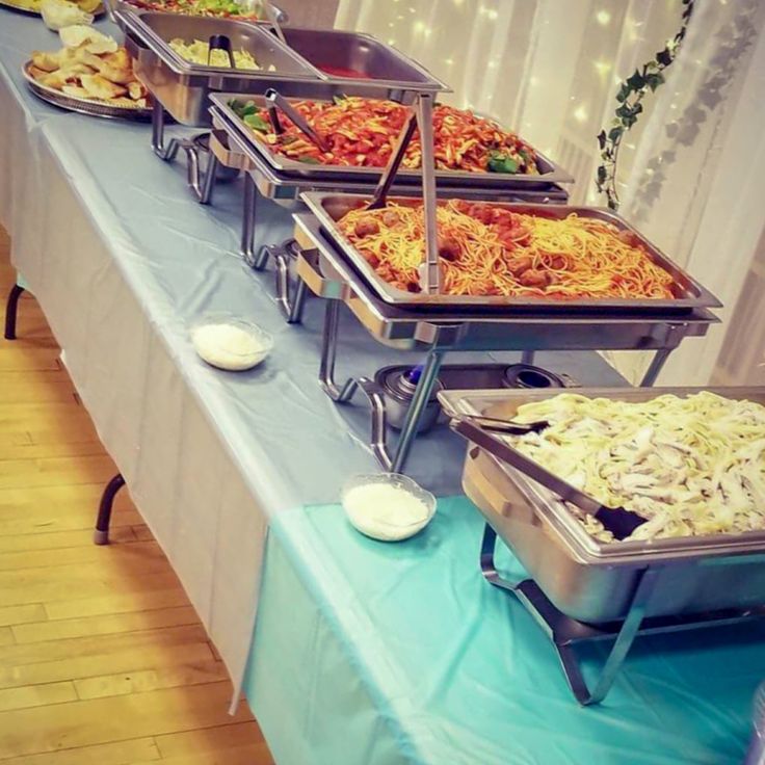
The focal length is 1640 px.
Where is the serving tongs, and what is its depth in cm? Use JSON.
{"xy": [428, 185], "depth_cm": 200.6}
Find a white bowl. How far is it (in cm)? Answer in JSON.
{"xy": [386, 515], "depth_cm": 189.6}
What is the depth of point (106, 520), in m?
2.630
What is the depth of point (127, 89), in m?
2.966
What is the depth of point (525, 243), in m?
2.186
